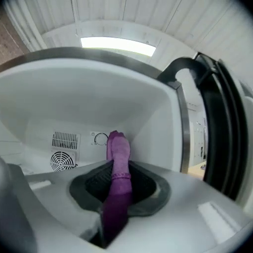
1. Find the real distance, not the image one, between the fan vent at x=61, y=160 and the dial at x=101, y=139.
I'd say 135 mm.
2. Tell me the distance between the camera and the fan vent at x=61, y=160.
That's 161 mm.
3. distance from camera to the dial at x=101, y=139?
Approximately 199 mm.
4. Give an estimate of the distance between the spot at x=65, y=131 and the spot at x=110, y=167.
I get 186 mm.
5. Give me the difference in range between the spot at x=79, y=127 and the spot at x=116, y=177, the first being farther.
106 mm.
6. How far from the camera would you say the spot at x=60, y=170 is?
About 152 mm from the camera.
